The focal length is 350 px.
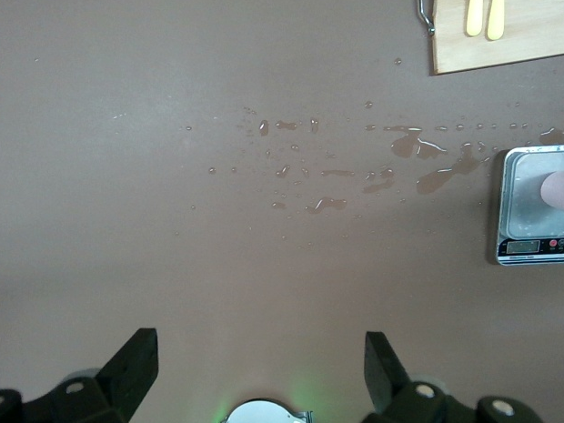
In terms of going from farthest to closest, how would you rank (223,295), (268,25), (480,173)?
(223,295) → (480,173) → (268,25)

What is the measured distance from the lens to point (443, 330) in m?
0.67

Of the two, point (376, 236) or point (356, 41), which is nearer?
point (356, 41)

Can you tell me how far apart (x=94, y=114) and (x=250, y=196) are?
297 millimetres

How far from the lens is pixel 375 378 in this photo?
13.2 centimetres

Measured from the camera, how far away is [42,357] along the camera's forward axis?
710mm

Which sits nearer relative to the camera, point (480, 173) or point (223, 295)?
point (480, 173)

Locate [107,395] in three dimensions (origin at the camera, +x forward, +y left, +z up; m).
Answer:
(0.111, 0.056, -0.059)

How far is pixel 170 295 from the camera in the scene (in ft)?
2.19

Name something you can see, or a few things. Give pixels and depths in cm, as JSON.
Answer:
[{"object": "cup", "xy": [558, 189], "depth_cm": 51.8}]

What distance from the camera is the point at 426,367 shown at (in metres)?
0.69

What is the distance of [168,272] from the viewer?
0.66 metres

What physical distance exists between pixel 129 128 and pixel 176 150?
85mm

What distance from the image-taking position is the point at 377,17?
546 millimetres

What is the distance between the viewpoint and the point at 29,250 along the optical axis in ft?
2.15

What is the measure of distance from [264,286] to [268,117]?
0.30m

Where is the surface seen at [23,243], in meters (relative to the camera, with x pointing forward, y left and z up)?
(0.654, 0.483, -0.060)

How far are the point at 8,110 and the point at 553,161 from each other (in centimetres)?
89.7
